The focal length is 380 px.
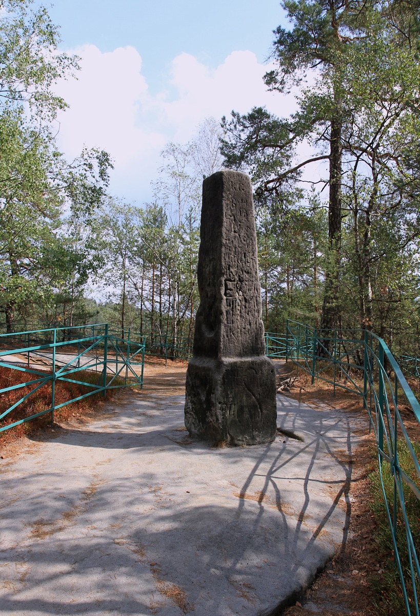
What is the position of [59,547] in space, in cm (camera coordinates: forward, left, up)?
(243, 95, -152)

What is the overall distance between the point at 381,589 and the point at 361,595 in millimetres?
123

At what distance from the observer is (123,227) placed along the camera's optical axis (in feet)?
71.5

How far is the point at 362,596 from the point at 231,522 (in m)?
0.91

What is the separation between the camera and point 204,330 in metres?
4.96

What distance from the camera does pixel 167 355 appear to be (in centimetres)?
1806

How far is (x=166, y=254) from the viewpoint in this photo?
63.4 ft

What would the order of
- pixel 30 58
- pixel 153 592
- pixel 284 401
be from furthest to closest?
pixel 30 58, pixel 284 401, pixel 153 592

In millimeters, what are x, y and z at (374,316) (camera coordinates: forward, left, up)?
(9211, -3932, -215)

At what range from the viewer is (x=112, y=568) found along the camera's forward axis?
225 centimetres

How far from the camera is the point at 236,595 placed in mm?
2133

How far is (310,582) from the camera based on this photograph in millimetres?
2354

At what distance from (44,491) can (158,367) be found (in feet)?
40.1

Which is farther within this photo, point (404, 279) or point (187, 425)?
point (404, 279)

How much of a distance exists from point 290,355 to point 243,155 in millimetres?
6704

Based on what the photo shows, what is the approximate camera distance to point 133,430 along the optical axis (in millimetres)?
5750

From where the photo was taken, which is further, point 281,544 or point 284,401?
point 284,401

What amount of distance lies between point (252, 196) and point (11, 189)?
23.6 ft

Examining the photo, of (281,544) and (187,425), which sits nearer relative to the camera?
(281,544)

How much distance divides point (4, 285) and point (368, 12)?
11.2 meters

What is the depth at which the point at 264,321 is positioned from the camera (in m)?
25.3

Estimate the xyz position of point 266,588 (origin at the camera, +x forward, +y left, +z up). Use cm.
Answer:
(221, -32, -161)

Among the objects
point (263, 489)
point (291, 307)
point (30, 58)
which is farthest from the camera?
point (291, 307)
